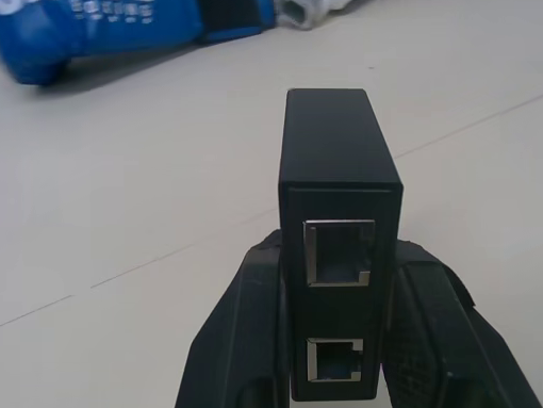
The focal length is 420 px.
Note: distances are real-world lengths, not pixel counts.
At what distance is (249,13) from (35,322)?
36.9cm

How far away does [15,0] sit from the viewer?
330mm

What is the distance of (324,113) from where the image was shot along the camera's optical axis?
0.09m

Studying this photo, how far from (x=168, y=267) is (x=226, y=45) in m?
0.32

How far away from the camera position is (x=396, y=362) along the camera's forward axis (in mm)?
72

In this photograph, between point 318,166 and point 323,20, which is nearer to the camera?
point 318,166

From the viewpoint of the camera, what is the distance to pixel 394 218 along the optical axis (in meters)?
0.07

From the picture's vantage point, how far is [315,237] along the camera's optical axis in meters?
0.07

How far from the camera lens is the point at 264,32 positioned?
46.0cm

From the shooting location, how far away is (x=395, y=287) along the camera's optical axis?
0.07 metres

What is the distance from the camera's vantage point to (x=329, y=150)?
0.07m

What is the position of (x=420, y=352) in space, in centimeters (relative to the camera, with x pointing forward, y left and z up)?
(6.1, -2.2, -2.2)

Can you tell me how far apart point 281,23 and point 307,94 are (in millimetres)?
415

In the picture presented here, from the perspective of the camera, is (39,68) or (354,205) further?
(39,68)

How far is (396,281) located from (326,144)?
2.8 centimetres

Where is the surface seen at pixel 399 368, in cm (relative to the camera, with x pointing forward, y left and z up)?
(7.0, -2.2, -2.8)

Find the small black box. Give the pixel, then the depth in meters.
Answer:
(338, 167), 0.070 meters
